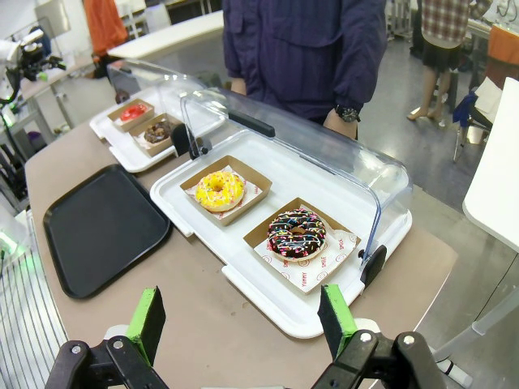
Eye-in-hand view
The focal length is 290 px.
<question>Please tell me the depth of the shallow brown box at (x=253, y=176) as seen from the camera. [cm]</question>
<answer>58.9 cm</answer>
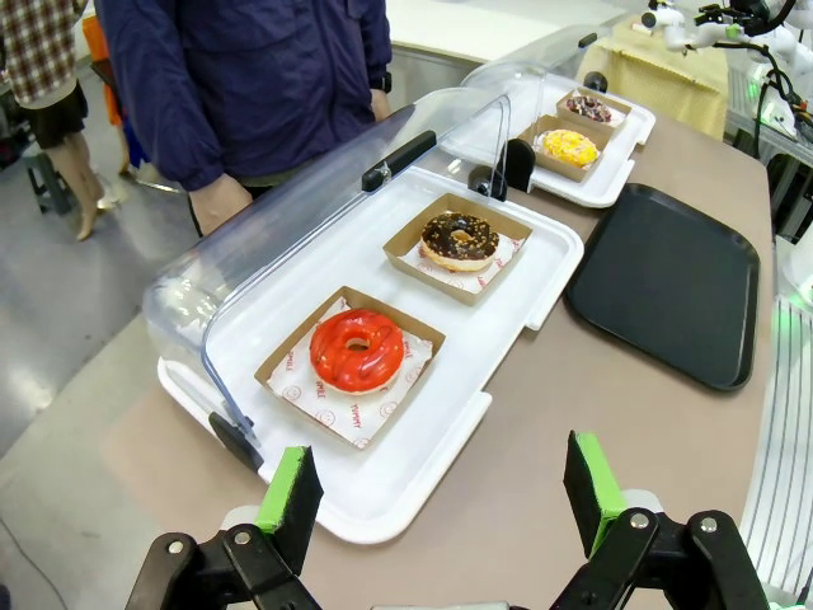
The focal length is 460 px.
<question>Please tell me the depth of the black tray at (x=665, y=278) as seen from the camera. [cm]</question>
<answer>55.3 cm</answer>
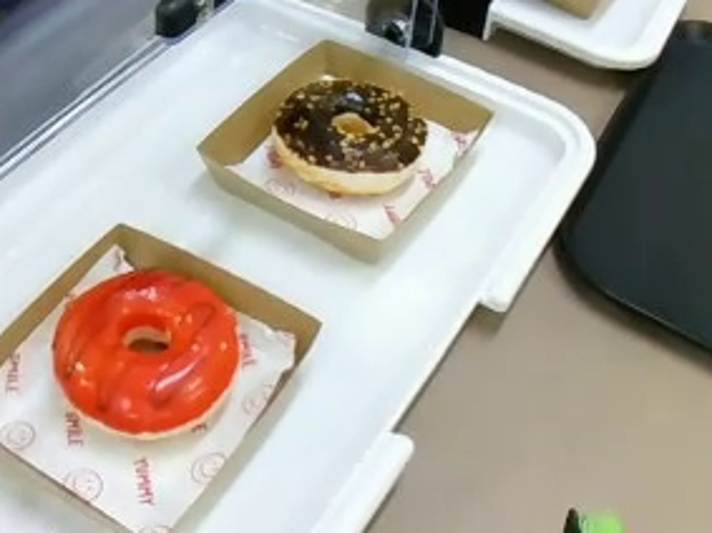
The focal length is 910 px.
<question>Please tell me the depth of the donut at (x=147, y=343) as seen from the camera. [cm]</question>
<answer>46.4 cm</answer>
